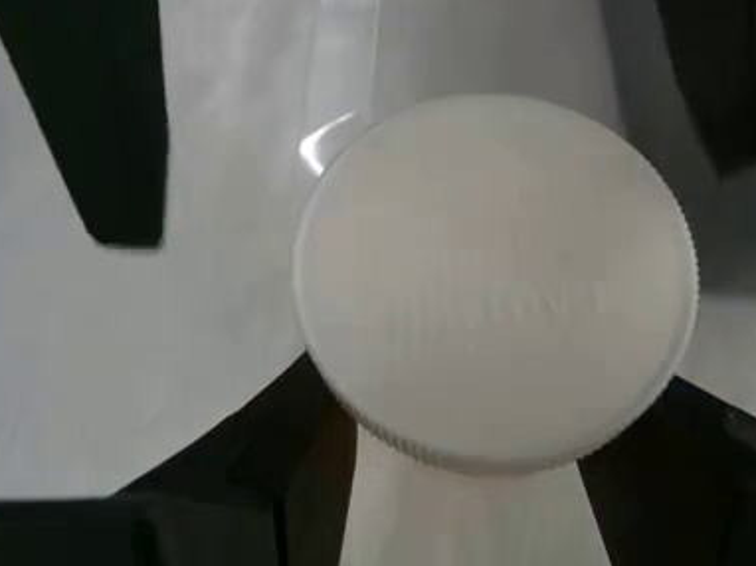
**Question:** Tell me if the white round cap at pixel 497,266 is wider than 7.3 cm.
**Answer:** No

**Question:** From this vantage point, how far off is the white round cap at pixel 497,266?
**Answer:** 0.070 m

